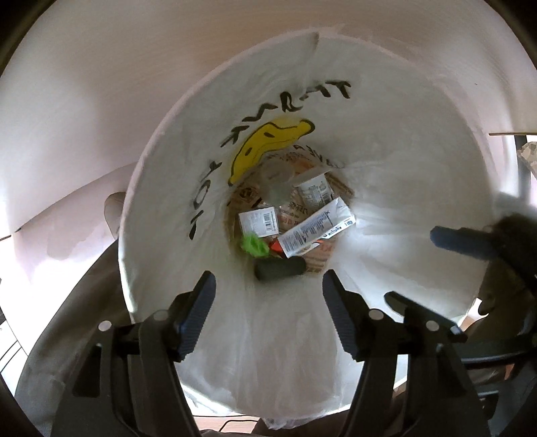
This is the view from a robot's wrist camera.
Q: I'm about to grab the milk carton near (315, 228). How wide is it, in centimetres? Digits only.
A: 4.0
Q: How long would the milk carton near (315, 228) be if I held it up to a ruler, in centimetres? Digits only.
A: 11.9
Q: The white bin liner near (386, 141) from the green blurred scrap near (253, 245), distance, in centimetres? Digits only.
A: 23.1
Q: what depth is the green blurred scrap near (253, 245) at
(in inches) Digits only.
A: 12.2
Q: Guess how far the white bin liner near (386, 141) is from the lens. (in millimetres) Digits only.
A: 141
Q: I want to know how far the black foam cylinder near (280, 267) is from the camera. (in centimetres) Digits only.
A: 30.9
